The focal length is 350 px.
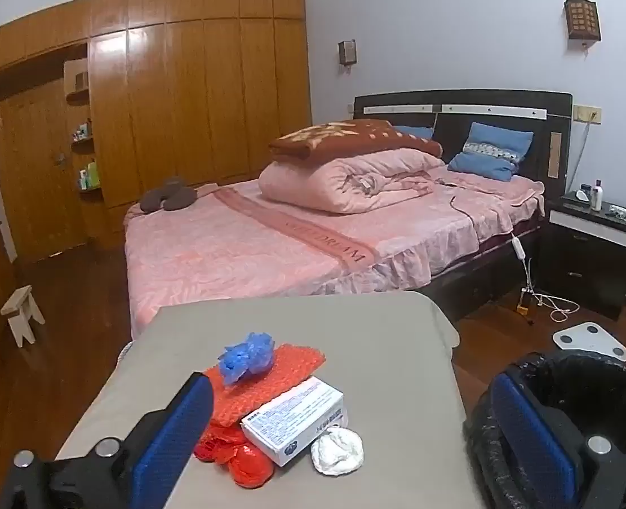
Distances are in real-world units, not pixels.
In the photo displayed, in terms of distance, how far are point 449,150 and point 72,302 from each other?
281.8 cm

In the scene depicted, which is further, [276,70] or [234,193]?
[276,70]

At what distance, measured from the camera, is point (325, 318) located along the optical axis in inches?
24.21

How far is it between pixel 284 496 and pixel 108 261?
296.4 centimetres

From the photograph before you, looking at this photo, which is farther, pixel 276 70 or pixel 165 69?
pixel 276 70

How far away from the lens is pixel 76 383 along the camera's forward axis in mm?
1251

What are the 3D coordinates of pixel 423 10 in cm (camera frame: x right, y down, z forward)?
(74.6, -181.8, 198.6)

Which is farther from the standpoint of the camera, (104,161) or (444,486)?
(104,161)

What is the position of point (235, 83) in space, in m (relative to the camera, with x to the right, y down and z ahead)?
(-0.816, -1.719, 3.116)

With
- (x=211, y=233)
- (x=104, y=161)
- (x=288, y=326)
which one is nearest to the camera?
(x=288, y=326)

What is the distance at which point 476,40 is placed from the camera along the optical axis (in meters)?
1.726

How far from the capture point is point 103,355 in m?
1.461

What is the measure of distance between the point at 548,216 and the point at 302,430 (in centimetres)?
158.6

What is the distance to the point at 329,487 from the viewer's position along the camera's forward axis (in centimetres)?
30.5

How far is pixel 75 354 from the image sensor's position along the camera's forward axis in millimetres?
1459

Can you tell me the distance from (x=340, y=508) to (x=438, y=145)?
158.8 centimetres

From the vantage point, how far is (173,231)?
4.724 feet

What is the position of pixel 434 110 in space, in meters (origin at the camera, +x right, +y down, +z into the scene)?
(0.826, -1.023, 2.166)

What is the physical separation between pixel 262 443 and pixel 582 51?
2.124 metres

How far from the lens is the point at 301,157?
135.4cm

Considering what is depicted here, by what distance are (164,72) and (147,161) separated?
0.862 m

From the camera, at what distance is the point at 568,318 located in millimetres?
1227

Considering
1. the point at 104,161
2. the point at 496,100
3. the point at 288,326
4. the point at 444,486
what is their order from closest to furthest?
the point at 444,486, the point at 288,326, the point at 496,100, the point at 104,161
